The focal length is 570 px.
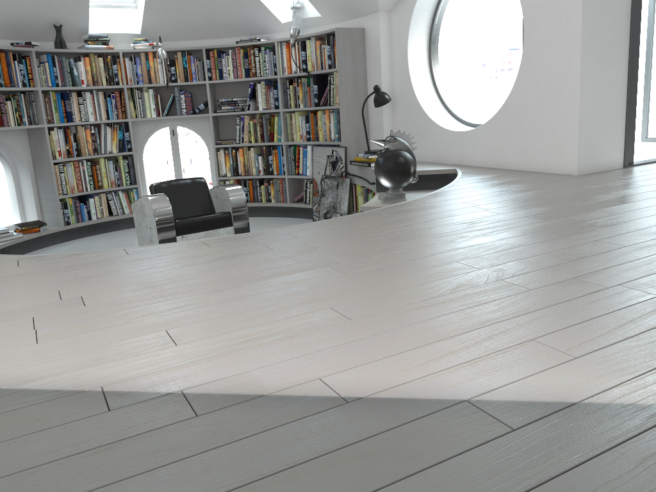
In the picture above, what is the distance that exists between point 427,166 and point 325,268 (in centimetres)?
320

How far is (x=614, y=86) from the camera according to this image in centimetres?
412

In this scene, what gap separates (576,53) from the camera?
392 cm

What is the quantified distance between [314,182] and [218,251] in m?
3.94

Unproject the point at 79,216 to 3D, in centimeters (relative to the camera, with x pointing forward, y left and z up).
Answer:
(639, 280, 14)

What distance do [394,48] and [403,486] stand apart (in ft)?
17.5

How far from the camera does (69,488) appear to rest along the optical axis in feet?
3.17

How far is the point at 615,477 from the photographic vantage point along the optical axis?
907 millimetres

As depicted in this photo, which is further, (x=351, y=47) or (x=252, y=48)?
(x=252, y=48)

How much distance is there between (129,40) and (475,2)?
2877 cm

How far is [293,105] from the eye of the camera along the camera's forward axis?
6515 mm

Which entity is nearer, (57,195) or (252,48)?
(57,195)

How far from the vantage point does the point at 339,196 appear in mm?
6012

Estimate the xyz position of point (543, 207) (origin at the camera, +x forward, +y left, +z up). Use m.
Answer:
(3.03, -1.15, 0.11)

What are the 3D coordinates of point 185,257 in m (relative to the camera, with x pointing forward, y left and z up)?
(2.47, 0.62, -0.12)

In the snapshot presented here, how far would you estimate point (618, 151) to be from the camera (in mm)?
4256

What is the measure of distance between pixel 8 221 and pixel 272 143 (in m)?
22.4

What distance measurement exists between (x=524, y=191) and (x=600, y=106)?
1112 millimetres

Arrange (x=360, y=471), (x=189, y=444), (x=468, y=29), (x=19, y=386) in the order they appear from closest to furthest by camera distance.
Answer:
(x=360, y=471) → (x=189, y=444) → (x=19, y=386) → (x=468, y=29)

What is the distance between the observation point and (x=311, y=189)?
6.56 meters

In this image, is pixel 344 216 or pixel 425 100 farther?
pixel 425 100

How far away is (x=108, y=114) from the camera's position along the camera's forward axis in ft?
21.5

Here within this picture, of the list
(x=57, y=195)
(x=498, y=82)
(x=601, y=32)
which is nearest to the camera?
(x=601, y=32)
